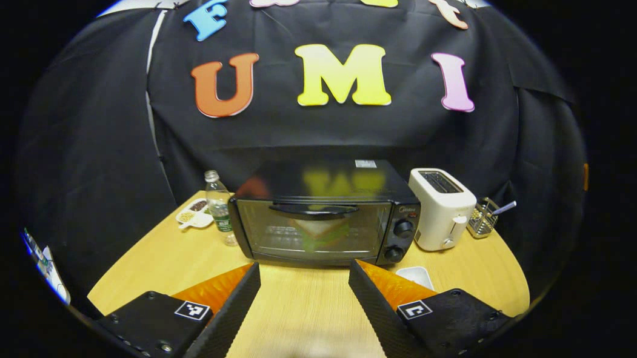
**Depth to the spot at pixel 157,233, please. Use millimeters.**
430 mm.

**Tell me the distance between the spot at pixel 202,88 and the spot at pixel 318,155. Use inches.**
22.9 in.

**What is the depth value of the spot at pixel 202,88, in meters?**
0.612 m.

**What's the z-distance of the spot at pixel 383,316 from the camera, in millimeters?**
71 mm.

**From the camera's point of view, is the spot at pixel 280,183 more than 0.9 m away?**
No.

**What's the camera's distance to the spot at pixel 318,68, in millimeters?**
591 mm.

